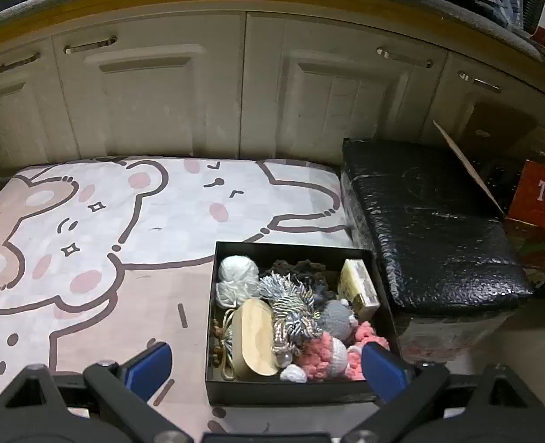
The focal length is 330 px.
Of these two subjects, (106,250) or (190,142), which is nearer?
(106,250)

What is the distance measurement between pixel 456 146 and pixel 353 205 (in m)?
0.231

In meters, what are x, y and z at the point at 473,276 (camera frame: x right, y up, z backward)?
(0.271, -0.066, -0.376)

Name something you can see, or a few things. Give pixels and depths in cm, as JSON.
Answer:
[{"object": "black box", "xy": [297, 393], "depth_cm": 28.4}, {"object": "cartoon-bear mat", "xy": [95, 241], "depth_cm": 45.8}]

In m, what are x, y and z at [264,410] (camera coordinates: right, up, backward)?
(-0.008, -0.196, -0.301)

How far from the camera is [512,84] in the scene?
0.486m

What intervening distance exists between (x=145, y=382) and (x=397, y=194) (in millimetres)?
457

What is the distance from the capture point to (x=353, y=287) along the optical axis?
1.254 feet

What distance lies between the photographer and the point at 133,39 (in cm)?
45.9

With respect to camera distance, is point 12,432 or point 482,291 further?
point 482,291

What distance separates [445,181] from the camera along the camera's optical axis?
1.663 feet

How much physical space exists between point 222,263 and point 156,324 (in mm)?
112

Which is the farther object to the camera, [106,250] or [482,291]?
[106,250]

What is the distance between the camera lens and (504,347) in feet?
1.855

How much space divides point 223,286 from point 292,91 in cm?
36.6

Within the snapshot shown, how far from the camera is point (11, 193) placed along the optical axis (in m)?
0.539

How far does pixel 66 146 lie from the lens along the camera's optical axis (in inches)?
23.50

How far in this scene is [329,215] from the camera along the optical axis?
55.1 cm
